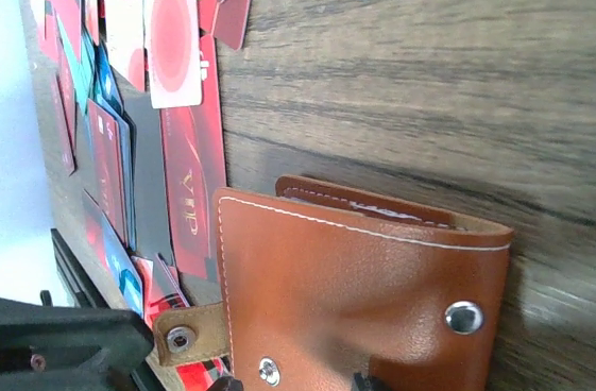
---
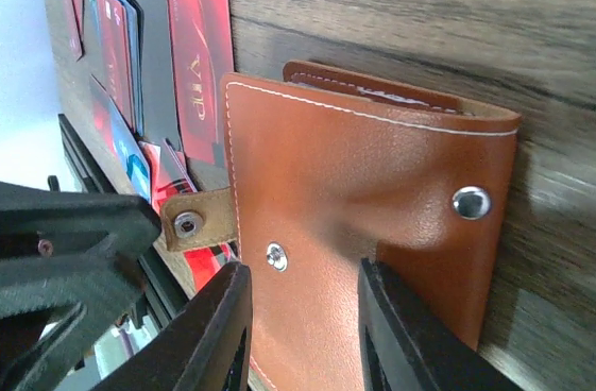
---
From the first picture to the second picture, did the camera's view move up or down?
down
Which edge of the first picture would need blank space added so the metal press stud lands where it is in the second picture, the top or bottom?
bottom
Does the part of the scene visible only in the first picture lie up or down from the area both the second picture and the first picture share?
up
